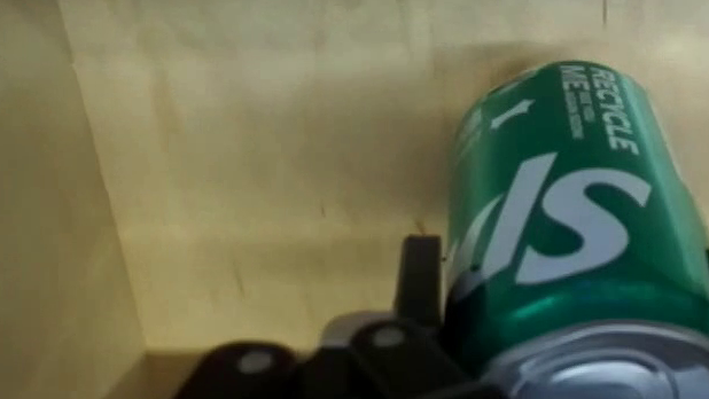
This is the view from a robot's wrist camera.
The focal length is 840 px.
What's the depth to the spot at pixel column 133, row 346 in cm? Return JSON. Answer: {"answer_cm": 29.8}
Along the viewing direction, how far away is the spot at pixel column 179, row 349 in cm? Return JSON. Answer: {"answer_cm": 30.6}
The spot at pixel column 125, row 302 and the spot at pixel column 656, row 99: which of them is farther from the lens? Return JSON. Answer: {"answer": "spot at pixel column 125, row 302"}
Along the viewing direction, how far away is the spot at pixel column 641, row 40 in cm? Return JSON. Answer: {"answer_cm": 23.3}
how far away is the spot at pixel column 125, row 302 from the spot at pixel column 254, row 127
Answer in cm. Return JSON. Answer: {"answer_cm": 7.9}
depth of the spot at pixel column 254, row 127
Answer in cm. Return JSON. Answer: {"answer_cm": 26.3}
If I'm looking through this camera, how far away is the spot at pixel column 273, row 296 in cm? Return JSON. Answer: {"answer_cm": 29.1}
